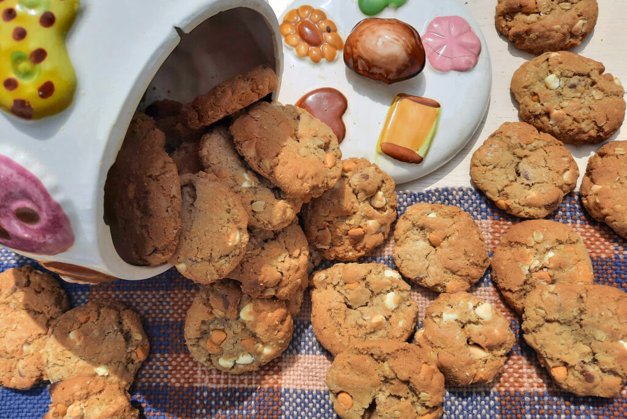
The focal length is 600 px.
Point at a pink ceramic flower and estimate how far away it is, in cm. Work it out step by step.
Pixel: (451, 44)
Opposite edges: (429, 23), (474, 66)
Apparent size = sqrt((474 - 429)**2 + (66 - 23)**2) = 62 px
True size ~ 4.2 cm
Distance from the camera = focal length * true size / apparent size = 600 * 4.2 / 62 = 40.6 cm
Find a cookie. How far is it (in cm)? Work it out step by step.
Pixel: (144, 197)
Opposite edges: (139, 112), (145, 264)
Apparent size = sqrt((145 - 139)**2 + (264 - 112)**2) = 152 px
True size ~ 7.7 cm
Distance from the camera = focal length * true size / apparent size = 600 * 7.7 / 152 = 30.4 cm
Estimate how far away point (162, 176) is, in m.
0.303
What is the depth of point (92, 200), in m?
0.253
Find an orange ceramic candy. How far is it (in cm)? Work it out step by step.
Pixel: (409, 128)
Opposite edges: (396, 159), (423, 97)
Apparent size = sqrt((423 - 396)**2 + (159 - 97)**2) = 68 px
True size ~ 4.5 cm
Distance from the camera = focal length * true size / apparent size = 600 * 4.5 / 68 = 39.7 cm
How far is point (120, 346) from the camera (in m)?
0.367
